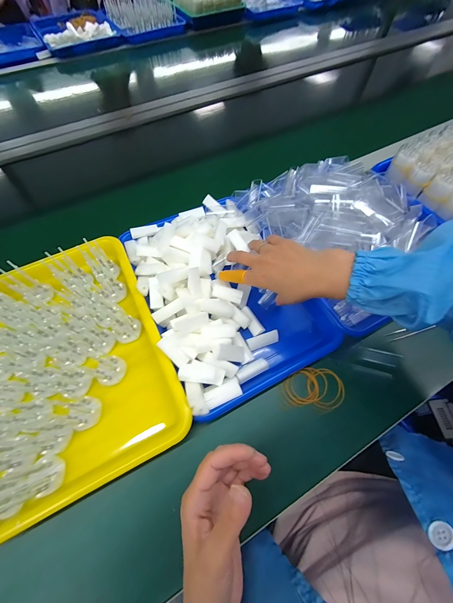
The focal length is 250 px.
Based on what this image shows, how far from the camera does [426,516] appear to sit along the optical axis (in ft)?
0.71

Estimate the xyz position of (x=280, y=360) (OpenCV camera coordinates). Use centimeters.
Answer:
(7.7, 8.3, 35.1)

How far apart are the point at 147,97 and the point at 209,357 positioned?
221.3cm

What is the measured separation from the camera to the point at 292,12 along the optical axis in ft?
3.84

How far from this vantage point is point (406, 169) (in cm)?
44.5

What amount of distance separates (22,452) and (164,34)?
143.3cm

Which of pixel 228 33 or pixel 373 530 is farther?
pixel 228 33

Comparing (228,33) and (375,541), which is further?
(228,33)

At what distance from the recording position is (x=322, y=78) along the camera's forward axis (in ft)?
6.40

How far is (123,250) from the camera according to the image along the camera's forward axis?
1.350 feet

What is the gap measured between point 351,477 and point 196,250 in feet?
1.46

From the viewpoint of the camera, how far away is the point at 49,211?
1.54m

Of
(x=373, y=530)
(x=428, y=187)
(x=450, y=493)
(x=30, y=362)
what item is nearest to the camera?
(x=450, y=493)

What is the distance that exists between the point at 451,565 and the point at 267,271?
29.1 centimetres

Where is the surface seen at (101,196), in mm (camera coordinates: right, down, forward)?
(-870, -728, 1712)

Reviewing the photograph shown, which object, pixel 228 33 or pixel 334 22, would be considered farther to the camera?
pixel 334 22

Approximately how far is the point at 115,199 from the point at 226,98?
1.23 metres

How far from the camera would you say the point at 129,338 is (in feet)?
1.14

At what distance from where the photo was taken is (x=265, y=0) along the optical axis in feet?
3.46

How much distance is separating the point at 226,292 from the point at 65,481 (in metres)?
0.30

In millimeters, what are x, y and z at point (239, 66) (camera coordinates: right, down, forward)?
(95, -1659, 1744)

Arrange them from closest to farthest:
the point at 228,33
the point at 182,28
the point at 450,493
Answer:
the point at 450,493, the point at 182,28, the point at 228,33

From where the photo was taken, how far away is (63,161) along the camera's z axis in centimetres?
151.9
